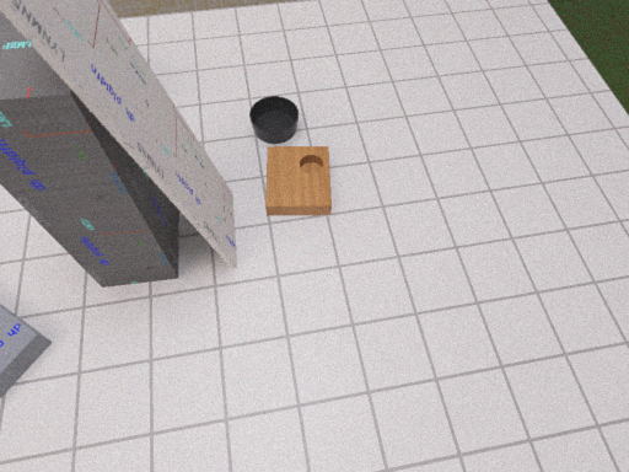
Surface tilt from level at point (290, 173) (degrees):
0
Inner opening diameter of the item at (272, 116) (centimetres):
4
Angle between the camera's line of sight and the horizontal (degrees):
60
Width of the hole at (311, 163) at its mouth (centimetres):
2
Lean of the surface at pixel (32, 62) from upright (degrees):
90
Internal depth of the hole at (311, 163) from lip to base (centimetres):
1
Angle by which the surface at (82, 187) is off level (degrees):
90
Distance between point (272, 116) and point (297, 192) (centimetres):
10
